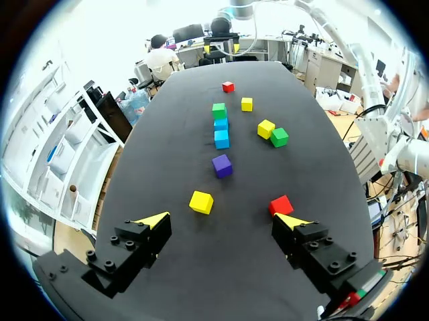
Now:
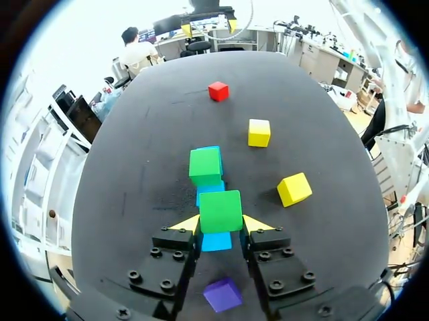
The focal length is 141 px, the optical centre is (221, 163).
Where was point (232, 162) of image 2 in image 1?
[232, 117]
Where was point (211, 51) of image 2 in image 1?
[227, 59]
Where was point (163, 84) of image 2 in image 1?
[192, 83]
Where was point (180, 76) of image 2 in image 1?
[203, 79]
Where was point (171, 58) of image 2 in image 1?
[191, 64]
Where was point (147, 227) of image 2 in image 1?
[184, 144]
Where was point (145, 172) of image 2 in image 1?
[185, 123]
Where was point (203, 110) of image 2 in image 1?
[218, 96]
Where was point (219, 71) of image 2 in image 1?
[229, 76]
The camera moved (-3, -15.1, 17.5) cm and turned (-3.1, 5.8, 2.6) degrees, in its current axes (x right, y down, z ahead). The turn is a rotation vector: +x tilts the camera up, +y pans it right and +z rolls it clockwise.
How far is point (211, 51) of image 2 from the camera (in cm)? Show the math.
Same point in image 1: (227, 59)
Lens distortion: too large to triangulate
Estimated depth ≈ 183.6 cm
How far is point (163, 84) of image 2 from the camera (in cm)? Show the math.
Same point in image 1: (192, 83)
Lens distortion: too large to triangulate
Estimated depth ≈ 35.9 cm
